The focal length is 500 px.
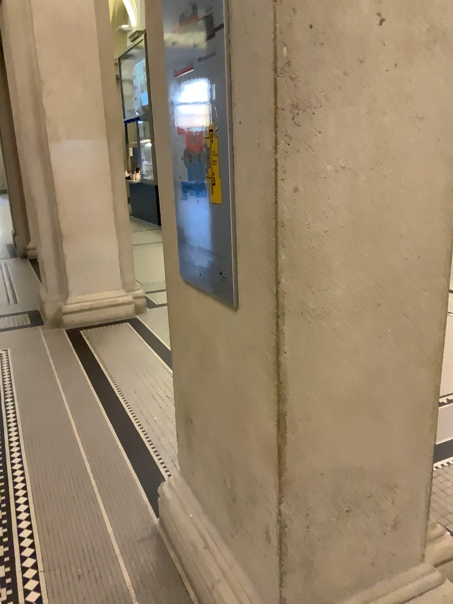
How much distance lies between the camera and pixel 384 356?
1358 mm

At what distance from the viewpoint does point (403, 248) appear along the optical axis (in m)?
1.29

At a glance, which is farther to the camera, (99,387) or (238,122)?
(99,387)

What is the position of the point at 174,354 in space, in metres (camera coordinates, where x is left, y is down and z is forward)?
(0.19, 0.22, 1.90)

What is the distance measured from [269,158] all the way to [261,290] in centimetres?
31

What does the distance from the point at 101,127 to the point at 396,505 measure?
4424 mm

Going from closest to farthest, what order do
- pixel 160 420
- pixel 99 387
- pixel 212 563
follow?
1. pixel 212 563
2. pixel 160 420
3. pixel 99 387

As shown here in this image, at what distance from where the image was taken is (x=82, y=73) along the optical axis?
4.56 m

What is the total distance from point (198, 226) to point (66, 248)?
362 centimetres

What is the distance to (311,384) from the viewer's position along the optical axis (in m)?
1.27

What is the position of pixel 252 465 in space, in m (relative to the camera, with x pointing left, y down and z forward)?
(-0.08, 0.48, 1.43)

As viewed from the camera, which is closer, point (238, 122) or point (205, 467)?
point (238, 122)

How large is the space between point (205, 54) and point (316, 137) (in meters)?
0.41

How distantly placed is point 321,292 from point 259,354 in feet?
0.73

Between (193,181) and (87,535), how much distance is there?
5.35 ft

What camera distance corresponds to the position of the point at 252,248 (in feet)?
4.03

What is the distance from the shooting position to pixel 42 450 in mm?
2842

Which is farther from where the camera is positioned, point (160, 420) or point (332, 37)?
point (160, 420)

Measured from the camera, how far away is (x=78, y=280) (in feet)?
16.4

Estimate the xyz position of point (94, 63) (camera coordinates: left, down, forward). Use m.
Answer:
(1.21, -2.15, 4.66)

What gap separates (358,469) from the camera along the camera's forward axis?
1.41 metres

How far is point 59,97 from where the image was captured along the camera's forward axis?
4.49 m

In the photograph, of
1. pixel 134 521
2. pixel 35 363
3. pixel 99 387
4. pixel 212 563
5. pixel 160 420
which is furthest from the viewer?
pixel 35 363
